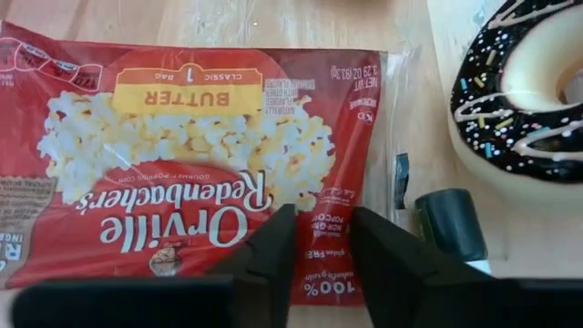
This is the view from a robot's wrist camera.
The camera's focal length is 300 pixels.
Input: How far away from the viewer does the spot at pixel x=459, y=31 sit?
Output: 123 mm
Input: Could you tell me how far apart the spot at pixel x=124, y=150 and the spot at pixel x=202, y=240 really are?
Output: 48 mm
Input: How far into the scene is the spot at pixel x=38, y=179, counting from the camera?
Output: 113 mm
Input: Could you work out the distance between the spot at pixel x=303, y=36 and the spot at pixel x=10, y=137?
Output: 125 mm
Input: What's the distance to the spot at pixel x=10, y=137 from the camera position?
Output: 116 mm
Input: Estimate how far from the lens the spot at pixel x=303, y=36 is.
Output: 126 mm
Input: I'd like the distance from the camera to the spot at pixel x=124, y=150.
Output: 115 mm
